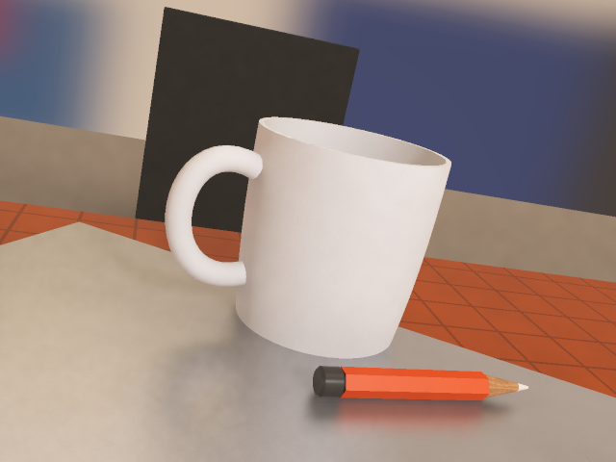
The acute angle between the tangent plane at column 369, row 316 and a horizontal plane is 84 degrees.
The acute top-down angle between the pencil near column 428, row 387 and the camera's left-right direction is 17 degrees.
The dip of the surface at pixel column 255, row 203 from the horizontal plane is 88 degrees.
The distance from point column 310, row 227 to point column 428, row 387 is 7.1 centimeters.
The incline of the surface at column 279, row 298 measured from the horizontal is 84 degrees.
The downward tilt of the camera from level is 16 degrees.
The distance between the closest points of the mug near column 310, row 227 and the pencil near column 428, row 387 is 2.0 centimeters.
